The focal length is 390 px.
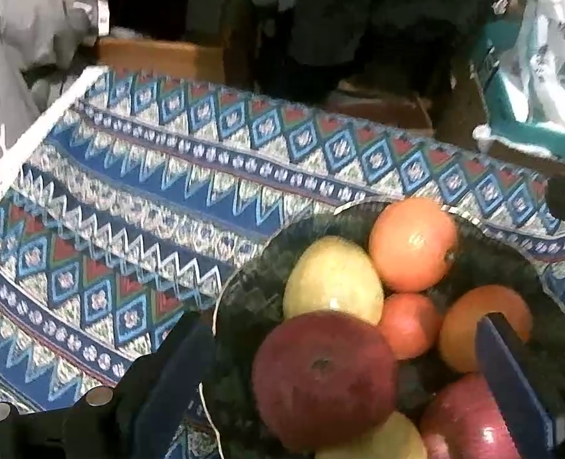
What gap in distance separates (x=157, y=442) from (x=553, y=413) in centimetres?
8.6

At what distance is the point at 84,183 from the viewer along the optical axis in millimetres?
339

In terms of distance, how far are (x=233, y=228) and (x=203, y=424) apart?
6.24 inches

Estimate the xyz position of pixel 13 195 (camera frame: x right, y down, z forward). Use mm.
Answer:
(-260, -28, 309)

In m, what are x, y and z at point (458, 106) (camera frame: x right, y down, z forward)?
(0.285, -0.203, 0.575)

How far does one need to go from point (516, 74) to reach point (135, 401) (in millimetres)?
613

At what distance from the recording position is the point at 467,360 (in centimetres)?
21.4

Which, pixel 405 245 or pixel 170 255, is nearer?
pixel 405 245

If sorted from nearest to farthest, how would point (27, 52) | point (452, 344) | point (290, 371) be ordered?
point (290, 371), point (452, 344), point (27, 52)

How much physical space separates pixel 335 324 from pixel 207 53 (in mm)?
675

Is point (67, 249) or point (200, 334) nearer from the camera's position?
point (200, 334)

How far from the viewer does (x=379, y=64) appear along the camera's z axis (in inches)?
30.22

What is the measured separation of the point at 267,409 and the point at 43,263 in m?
0.238

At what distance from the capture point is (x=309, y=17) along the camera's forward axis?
1.485 feet

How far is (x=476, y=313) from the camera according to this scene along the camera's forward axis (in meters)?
0.217

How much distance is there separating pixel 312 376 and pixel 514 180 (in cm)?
28.6

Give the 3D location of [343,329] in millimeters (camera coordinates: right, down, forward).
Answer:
(27, 45, 171)

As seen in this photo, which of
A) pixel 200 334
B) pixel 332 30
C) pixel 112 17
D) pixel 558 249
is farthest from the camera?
pixel 112 17

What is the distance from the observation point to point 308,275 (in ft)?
0.761

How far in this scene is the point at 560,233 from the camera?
29.1 centimetres

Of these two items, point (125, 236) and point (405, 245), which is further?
point (125, 236)

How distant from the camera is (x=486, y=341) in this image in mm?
94

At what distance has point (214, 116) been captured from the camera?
0.374 meters
